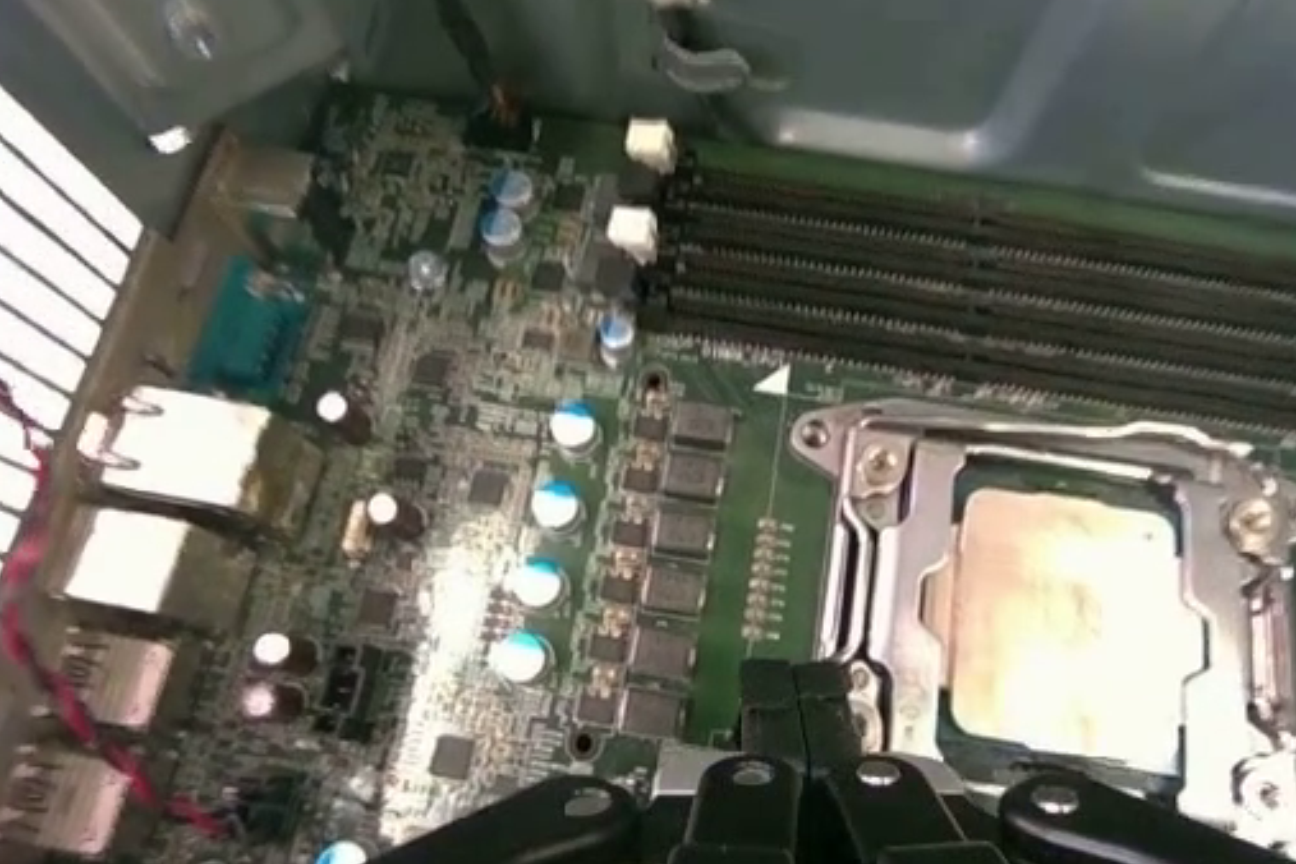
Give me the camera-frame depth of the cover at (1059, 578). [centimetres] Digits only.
17.8

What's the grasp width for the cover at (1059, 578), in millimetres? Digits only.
48

